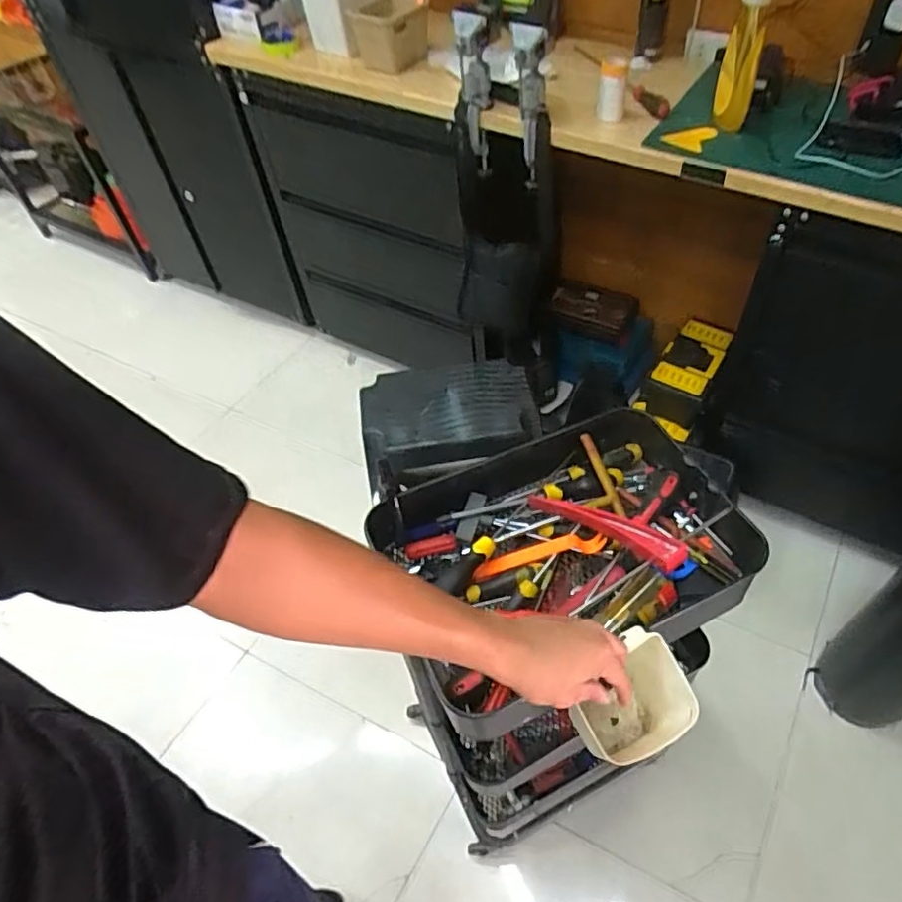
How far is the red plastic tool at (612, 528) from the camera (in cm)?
75.6
